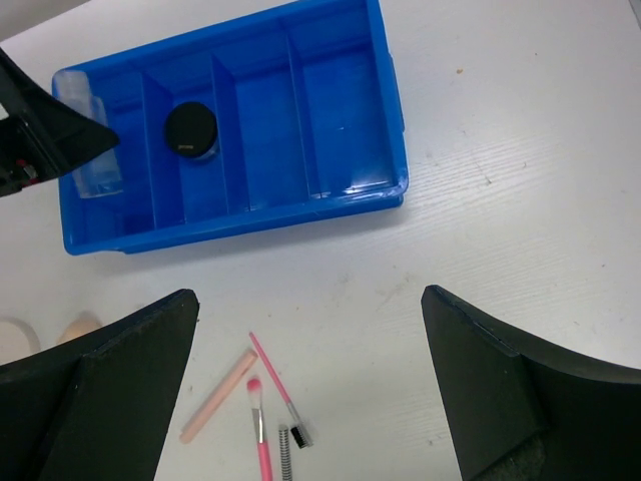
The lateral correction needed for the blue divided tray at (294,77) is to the left.
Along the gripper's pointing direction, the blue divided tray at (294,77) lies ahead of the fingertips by 31 centimetres.
